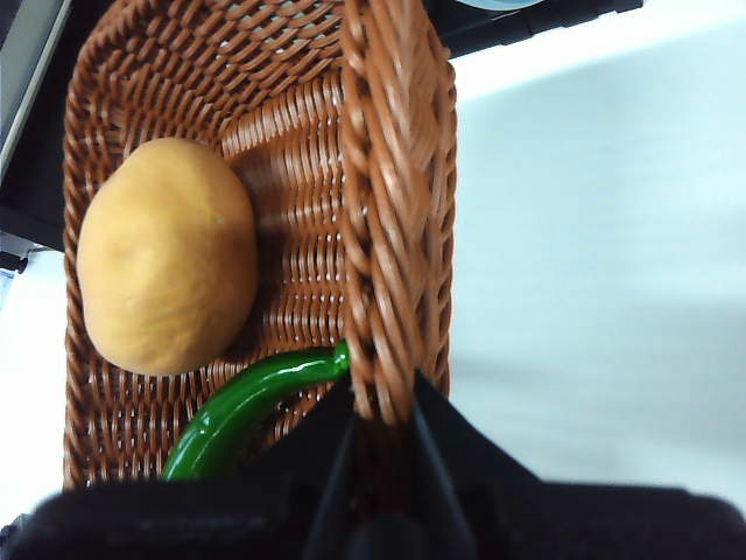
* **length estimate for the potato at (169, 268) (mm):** 89
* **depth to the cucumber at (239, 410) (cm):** 17.2
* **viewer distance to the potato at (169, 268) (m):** 0.182
